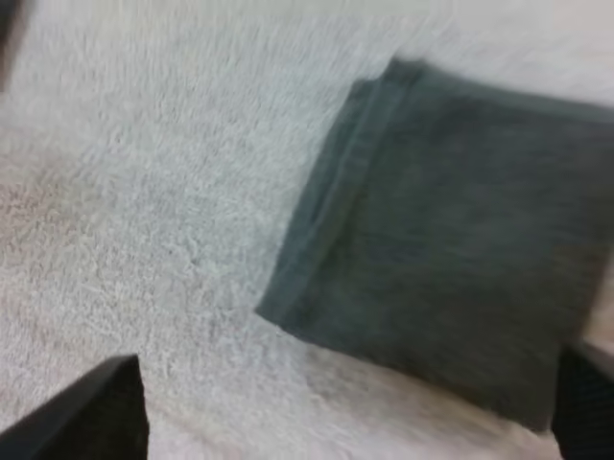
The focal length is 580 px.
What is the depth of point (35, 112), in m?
0.36
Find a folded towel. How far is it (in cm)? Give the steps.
Position in the image: (450, 278)
Edge pixels: (400, 371), (508, 91)
Span in pixels = sqrt((508 - 400)^2 + (371 - 91)^2) = 300 px
True span ≈ 14.5 cm
Distance from the camera = focal length * true span / span in pixels = 580 * 14.5 / 300 = 28.0 cm
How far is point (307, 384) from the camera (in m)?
0.30
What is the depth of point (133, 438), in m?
0.10
